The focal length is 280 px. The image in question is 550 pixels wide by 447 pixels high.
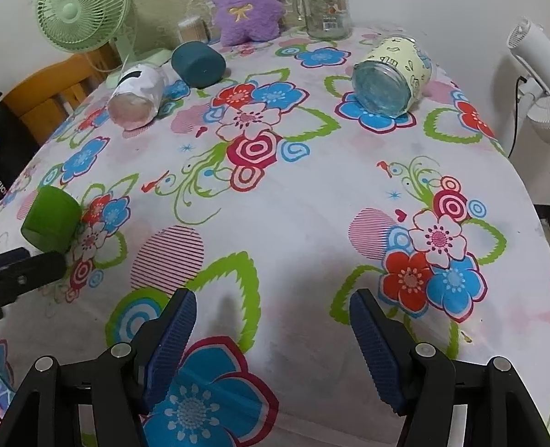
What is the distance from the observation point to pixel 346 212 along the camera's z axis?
18.3 cm

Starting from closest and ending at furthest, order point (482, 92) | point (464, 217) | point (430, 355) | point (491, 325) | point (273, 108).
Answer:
1. point (430, 355)
2. point (491, 325)
3. point (464, 217)
4. point (273, 108)
5. point (482, 92)

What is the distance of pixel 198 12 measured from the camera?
1.652 feet

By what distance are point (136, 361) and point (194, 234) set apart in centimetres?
13.1

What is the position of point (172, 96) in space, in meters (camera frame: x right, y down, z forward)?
(-0.148, -0.184, 0.361)

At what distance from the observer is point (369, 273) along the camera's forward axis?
15.4 centimetres

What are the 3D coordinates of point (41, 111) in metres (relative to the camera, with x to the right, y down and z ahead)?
(-0.825, -0.394, 0.683)

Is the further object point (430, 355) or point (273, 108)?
point (273, 108)

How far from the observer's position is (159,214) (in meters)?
0.214

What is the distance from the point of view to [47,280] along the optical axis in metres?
0.132

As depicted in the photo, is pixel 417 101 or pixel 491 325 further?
pixel 417 101

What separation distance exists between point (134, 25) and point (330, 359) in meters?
0.717

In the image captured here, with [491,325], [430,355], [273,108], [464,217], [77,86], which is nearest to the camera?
[430,355]

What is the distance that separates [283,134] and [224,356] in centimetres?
19.2

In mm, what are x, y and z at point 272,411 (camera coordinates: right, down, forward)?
(-1, 92, 117)

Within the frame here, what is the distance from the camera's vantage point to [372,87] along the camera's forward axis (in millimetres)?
228

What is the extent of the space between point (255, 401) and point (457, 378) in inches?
3.81

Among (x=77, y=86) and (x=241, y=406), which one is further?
(x=77, y=86)

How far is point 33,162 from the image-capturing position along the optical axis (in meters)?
0.376

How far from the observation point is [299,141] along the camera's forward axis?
0.779ft

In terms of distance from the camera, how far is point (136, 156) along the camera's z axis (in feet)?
0.915

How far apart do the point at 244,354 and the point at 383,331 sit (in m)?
0.081

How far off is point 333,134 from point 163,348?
21.6 cm
